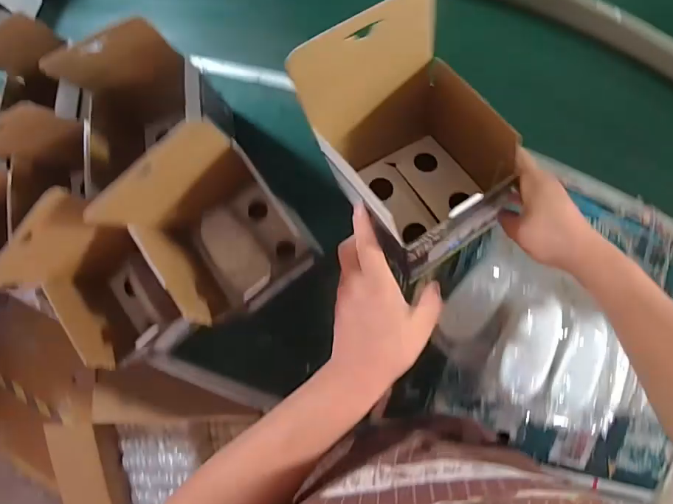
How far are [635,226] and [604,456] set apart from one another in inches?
12.52

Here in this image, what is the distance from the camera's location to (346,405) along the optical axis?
35.4 cm

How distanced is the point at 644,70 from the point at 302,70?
0.49 metres

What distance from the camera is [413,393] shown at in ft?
1.74

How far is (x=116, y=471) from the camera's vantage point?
0.94 metres

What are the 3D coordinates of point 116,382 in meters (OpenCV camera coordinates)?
(-0.514, 0.281, 0.928)

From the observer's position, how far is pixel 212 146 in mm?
376

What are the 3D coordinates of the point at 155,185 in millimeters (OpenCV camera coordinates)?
(-153, -59, 361)

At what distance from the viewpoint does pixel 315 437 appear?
33.6 cm

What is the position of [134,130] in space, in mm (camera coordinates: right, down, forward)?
(-265, -165, 543)

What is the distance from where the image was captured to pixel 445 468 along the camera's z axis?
0.901ft

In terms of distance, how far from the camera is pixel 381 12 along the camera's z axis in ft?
0.93

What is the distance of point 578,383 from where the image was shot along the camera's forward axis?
404 millimetres

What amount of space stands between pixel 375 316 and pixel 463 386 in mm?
224

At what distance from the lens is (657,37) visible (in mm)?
461
